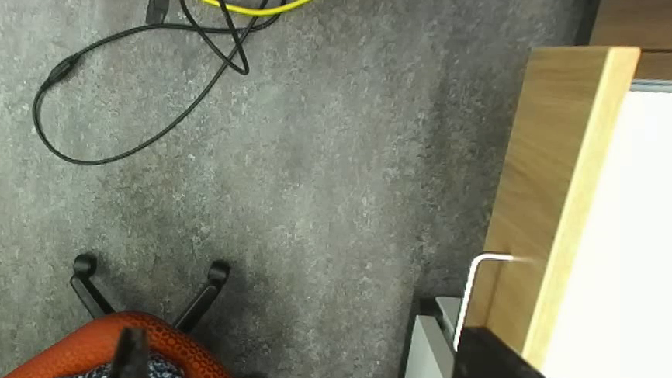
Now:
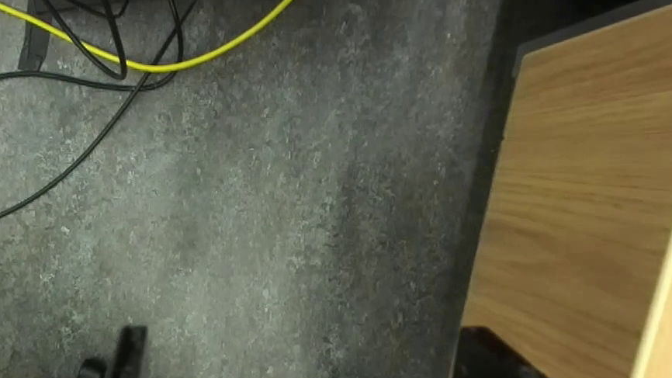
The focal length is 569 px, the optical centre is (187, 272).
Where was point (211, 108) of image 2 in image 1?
[313, 41]
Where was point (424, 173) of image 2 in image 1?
[513, 84]
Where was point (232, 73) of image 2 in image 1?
[331, 7]
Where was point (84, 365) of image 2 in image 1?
[213, 266]
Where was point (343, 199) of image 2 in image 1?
[435, 113]
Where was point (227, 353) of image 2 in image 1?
[331, 253]
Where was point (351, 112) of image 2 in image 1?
[443, 33]
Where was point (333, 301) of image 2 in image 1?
[425, 205]
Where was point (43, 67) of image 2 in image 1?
[166, 19]
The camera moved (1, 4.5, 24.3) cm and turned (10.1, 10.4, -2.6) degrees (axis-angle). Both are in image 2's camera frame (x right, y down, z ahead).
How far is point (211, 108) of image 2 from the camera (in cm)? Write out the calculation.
In image 1: (313, 41)
Lens distortion: small
Without the rotation = (313, 41) rotated by (-10.1, -10.4, 2.6) degrees = (211, 158)
Disparity in y = 158 − 108 = 50 px
Pixels from centre = 158 − 272 = -114 px
Depth = (focal length × move down − pixels from centre × move ahead) ÷ disparity = (569 × 4.5 − (-114) × 24.3) ÷ 50 = (2560.5 − (-2770.2)) ÷ 50 = 5330.7 ÷ 50 = 106.6 cm
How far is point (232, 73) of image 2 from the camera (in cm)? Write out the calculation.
In image 1: (331, 7)
Lens distortion: small
Without the rotation = (331, 7) rotated by (-10.1, -10.4, 2.6) degrees = (228, 131)
Disparity in y = 131 − 73 = 58 px
Pixels from centre = 131 − 272 = -141 px
Depth = (focal length × move down − pixels from centre × move ahead) ÷ disparity = (569 × 4.5 − (-141) × 24.3) ÷ 58 = (2560.5 − (-3426.3)) ÷ 58 = 5986.8 ÷ 58 = 103.2 cm
